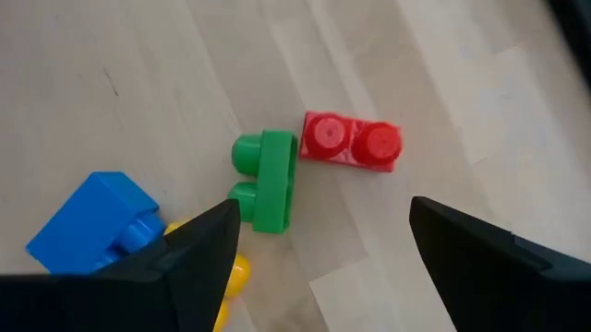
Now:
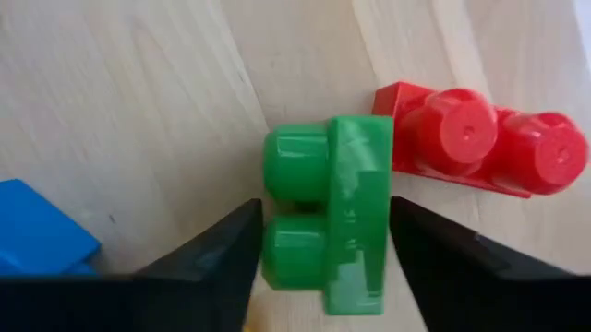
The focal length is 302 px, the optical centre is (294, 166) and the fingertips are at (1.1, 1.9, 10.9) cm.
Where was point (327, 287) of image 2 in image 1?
[253, 220]
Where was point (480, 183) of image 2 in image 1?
[356, 163]
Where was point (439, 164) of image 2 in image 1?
[315, 150]
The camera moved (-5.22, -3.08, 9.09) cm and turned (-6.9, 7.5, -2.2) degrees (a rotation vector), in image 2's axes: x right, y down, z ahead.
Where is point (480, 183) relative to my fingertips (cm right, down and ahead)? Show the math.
In image 1: (356, 163)
Lens distortion: small
With the camera's turn undone = (356, 163) rotated by (6.9, -7.5, 2.2) degrees = (317, 128)
Parallax in x = 317 - 480 = -163 px
Pixels from centre = 317 - 294 = 23 px
Depth = (focal length * move right - pixels from centre * move ahead) / parallax = (302 * (-5.22) - 23 * 9.09) / (-163) = (-1576.44 - 209.07) / (-163) = -1785.51 / (-163) = 11.0 cm
Right of the camera = (x - centre x) * depth / focal length = (480 - 294) * 11.0 / 302 = 6.8 cm
Down from the camera = (y - centre y) * depth / focal length = (183 - 166) * 11.0 / 302 = 0.6 cm
From the fingertips = (right, down, depth) - fingertips = (6.8, 0.6, 11.0) - (1.1, 1.9, 10.9) = (5.7, -1.3, 0.1) cm
If I closed now, would that point be between the fingertips? no
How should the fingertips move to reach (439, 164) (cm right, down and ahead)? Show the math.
In image 1: (315, 150)
Lens distortion: small
With the camera's turn undone = (315, 150) rotated by (6.9, -7.5, 2.2) degrees = (277, 113)
Parallax in x = 277 - 439 = -162 px
Pixels from centre = 277 - 294 = -17 px
Depth = (focal length * move right - pixels from centre * move ahead) / parallax = (302 * (-5.22) - (-17) * 9.09) / (-162) = (-1576.44 - (-154.53)) / (-162) = -1421.91 / (-162) = 8.8 cm
Right of the camera = (x - centre x) * depth / focal length = (439 - 294) * 8.8 / 302 = 4.2 cm
Down from the camera = (y - centre y) * depth / focal length = (164 - 166) * 8.8 / 302 = -0.1 cm
From the fingertips = (right, down, depth) - fingertips = (4.2, -0.1, 8.8) - (1.1, 1.9, 10.9) = (3.1, -2.0, -2.1) cm
If I closed now, would that point be between the fingertips? no
